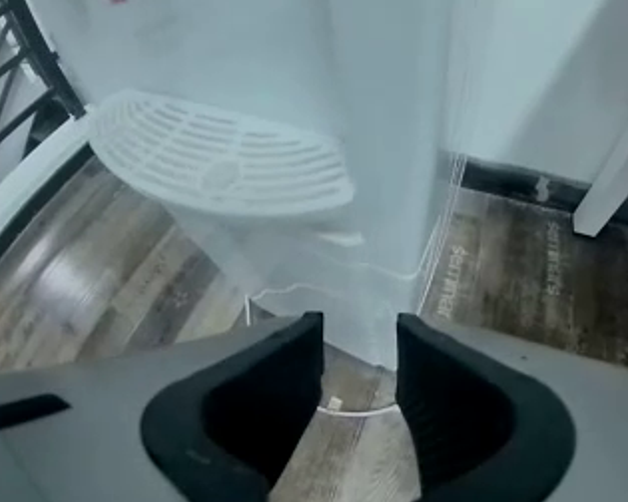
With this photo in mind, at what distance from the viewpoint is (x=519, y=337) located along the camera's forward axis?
0.465 m

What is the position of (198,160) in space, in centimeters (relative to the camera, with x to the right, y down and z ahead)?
(-6.1, -4.4, 14.8)

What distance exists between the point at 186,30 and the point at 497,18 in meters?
0.462

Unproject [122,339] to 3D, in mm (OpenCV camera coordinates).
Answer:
(-411, 205, 626)

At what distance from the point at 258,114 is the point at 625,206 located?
757mm

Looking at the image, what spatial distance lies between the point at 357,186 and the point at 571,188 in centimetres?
63.3

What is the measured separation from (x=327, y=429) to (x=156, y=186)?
0.471 meters

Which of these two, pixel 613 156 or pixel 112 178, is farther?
pixel 112 178

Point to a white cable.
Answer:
[371, 413]

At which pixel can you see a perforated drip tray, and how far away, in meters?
(222,152), 0.146 meters

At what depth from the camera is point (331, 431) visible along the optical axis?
476 millimetres

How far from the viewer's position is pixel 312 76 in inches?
4.16

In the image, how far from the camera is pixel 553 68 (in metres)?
0.326

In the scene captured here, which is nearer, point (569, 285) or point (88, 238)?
point (569, 285)

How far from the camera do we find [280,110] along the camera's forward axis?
0.435 ft

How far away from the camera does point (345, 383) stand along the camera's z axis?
50.6 centimetres

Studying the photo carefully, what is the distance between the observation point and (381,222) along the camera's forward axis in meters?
0.126

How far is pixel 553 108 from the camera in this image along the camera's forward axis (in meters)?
0.380

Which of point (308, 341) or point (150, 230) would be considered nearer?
point (308, 341)
